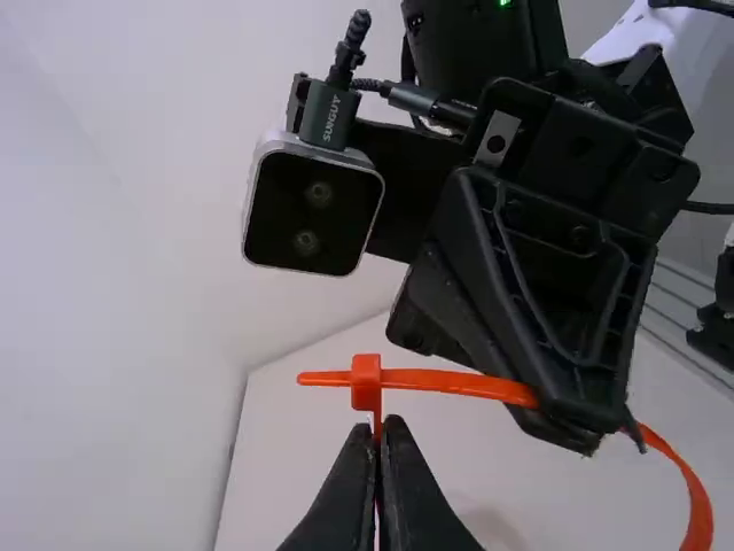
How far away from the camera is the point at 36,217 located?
599mm

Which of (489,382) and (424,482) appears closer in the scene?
(424,482)

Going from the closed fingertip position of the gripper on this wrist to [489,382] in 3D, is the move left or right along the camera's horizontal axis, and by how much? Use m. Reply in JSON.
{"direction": "right", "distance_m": 0.022}

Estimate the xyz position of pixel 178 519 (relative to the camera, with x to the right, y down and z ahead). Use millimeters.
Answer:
(-266, 321, 594)

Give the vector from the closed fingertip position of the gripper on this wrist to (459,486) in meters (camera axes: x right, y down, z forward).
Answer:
(0.100, 0.217, 0.448)

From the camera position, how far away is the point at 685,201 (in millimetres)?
133

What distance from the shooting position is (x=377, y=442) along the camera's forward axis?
0.281 ft

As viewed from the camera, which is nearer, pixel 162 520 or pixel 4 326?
pixel 4 326

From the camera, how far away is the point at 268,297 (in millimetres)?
951

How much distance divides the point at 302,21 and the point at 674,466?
82.6 centimetres

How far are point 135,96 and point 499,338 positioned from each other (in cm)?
87.3

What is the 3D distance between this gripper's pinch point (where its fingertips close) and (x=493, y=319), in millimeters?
38

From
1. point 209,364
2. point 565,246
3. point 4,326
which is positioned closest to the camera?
point 565,246

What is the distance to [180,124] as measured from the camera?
0.798 metres

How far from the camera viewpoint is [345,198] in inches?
5.86

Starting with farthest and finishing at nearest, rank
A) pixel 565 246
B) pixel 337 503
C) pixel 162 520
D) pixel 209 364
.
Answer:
pixel 209 364 → pixel 162 520 → pixel 565 246 → pixel 337 503

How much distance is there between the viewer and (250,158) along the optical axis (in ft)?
2.744

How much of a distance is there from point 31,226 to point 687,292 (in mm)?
893

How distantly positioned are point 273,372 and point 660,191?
0.915 metres

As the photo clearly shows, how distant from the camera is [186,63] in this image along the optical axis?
2.501 feet

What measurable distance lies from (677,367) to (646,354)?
0.043 metres

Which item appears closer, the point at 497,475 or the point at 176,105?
the point at 497,475

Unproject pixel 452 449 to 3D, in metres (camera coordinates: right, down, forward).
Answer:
(0.101, 0.226, 0.595)

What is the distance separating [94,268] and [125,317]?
86 mm

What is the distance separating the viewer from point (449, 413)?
0.654 meters

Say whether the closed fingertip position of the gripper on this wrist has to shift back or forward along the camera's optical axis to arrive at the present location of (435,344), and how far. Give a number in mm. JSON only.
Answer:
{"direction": "forward", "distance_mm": 74}

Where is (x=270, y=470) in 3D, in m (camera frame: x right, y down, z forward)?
(-0.168, 0.300, 0.703)
